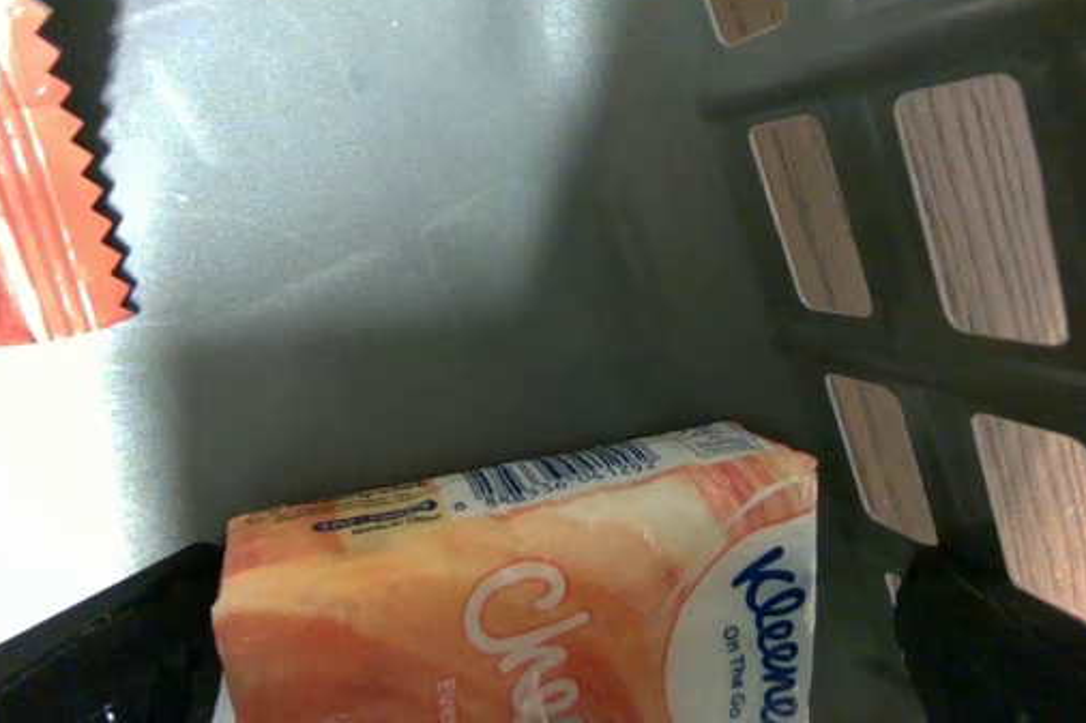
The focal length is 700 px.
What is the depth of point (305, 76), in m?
0.084
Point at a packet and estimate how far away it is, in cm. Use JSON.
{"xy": [565, 586], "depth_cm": 7.9}
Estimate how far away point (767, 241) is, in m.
0.097
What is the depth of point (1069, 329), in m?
0.064
